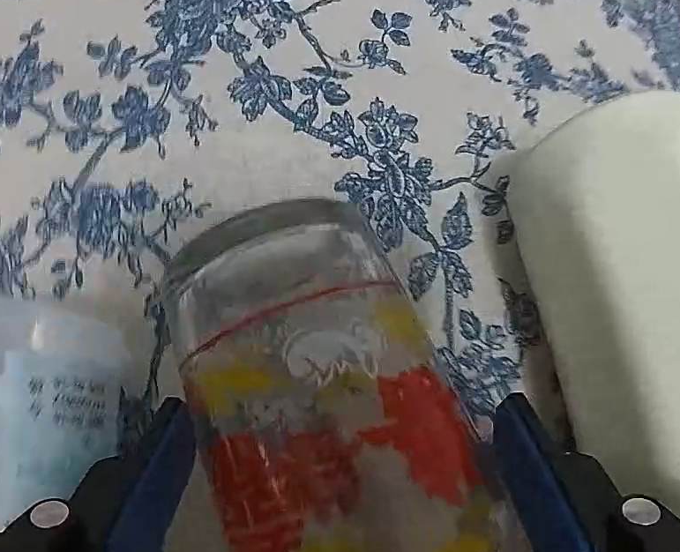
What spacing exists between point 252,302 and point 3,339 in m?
0.05

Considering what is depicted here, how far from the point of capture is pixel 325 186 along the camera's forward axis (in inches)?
6.65

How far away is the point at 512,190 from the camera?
147 mm

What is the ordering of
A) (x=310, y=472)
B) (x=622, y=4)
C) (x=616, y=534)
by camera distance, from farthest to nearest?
(x=622, y=4) > (x=310, y=472) > (x=616, y=534)

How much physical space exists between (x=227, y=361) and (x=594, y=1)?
0.25 meters

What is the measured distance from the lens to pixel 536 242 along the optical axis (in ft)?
0.45

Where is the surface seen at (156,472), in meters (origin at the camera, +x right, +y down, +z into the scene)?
(-0.034, 0.036, 0.092)

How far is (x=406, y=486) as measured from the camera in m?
0.09

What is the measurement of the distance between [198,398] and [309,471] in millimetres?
29

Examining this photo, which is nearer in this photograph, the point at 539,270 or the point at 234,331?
the point at 234,331

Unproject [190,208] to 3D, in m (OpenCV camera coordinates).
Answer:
(-0.045, -0.020, 0.159)

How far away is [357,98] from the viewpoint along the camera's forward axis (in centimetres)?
18.1

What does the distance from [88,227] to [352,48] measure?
4.44 inches

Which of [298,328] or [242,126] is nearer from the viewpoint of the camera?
[298,328]

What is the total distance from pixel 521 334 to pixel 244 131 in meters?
0.11

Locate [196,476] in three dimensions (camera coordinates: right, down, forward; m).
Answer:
(-0.039, 0.054, 0.137)

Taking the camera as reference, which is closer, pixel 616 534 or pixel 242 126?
pixel 616 534

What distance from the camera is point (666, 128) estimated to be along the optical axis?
0.11m

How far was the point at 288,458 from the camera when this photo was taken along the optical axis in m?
0.09

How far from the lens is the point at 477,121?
0.19 meters

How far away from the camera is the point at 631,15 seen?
0.23 meters

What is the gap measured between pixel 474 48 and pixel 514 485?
17.1 centimetres

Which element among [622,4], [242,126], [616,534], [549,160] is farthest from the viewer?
[622,4]
